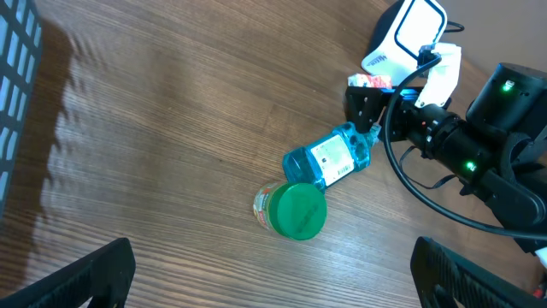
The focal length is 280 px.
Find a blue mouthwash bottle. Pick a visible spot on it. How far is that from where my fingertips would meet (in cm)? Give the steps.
Where the fingertips would meet: pixel (271, 252), depth ≈ 9.5 cm
Blue mouthwash bottle: pixel (320, 162), depth ≈ 38.9 cm
Forward = object depth − fingertip depth = 38.9 − 9.5 = 29.4 cm
Right of the fingertips ≈ 6.5 cm
Down from the fingertips ≈ -2.2 cm
Distance = √(forward² + right² + down²) = √(29.4² + 6.5² + (-2.2)²) = 30.2 cm
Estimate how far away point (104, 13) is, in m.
0.331
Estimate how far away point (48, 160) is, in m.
0.297
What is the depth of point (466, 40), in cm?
55.8
